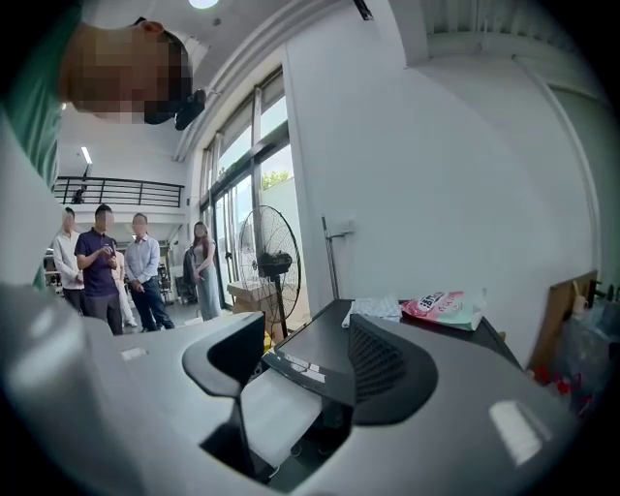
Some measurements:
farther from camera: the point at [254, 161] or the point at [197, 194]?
point at [197, 194]
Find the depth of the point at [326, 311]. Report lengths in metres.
0.58
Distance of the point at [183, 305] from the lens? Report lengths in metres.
2.93
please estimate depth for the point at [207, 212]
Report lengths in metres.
2.97
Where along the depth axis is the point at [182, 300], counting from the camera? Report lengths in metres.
2.98
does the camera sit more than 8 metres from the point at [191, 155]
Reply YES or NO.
NO.
